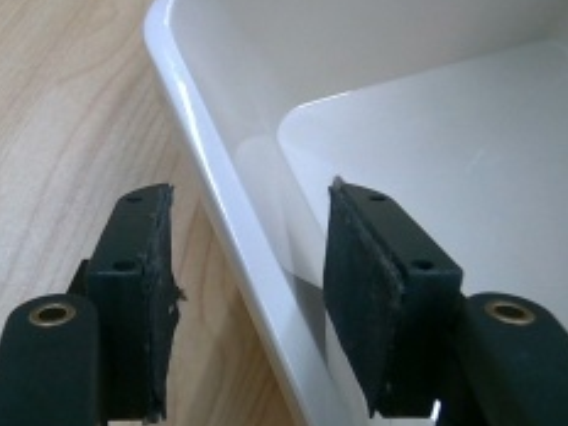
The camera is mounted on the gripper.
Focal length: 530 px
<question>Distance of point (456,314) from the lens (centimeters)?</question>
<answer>Around 8.0 cm</answer>
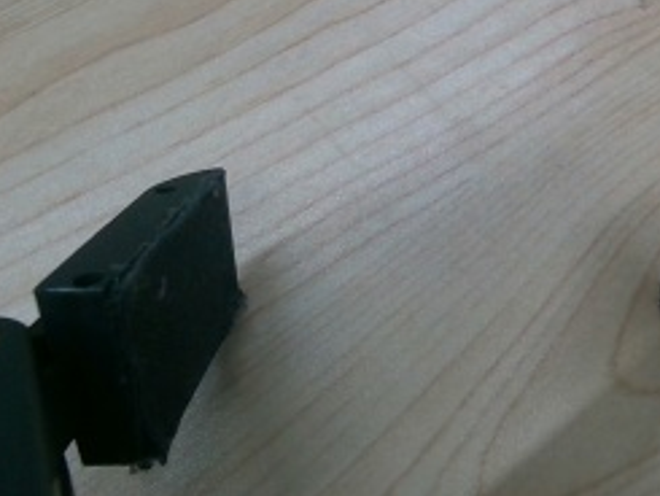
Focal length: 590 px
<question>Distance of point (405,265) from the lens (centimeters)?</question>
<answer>Around 11.5 cm</answer>
